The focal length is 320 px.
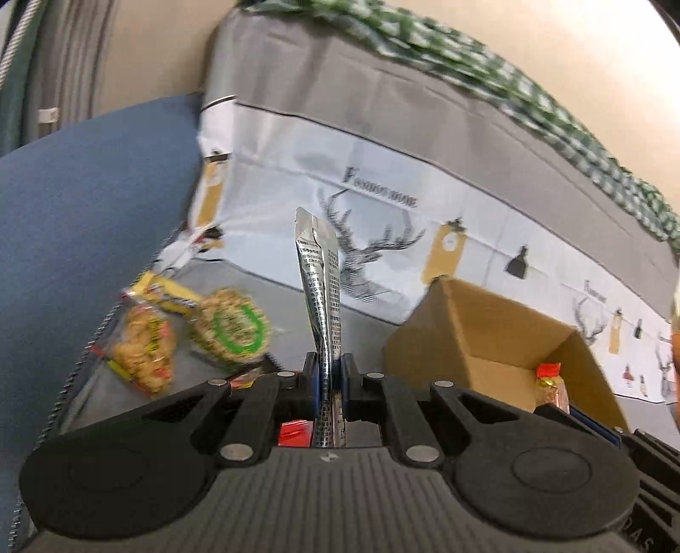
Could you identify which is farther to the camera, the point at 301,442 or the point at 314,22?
the point at 314,22

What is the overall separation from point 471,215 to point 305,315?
357 millimetres

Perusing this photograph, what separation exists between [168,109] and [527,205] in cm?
65.6

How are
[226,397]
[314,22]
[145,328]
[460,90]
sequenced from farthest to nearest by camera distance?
[460,90] > [314,22] > [145,328] > [226,397]

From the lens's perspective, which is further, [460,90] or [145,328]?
[460,90]

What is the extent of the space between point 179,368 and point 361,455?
0.882 ft

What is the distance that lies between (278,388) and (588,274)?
803 millimetres

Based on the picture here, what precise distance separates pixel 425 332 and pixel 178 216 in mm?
330

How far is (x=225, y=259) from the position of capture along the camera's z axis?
1.374 ft

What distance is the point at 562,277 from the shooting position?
22.40 inches

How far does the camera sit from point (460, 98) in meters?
0.452

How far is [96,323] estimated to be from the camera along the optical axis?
22.0 centimetres

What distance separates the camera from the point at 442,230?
1.737ft

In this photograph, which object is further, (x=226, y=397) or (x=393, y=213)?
(x=393, y=213)

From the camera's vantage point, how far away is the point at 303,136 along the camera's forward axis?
1.544 ft

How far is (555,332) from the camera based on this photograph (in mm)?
376

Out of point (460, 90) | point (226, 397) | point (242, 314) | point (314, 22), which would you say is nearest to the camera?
point (226, 397)

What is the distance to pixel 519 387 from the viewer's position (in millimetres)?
388

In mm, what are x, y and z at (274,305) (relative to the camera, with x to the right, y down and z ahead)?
(-71, 25, 389)

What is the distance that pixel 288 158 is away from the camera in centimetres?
48.3

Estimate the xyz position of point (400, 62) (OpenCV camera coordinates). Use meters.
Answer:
(0.117, -0.373, 0.425)

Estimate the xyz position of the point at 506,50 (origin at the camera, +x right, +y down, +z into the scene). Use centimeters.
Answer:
(42.2, -56.2, 51.2)

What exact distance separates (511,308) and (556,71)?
69.9 centimetres
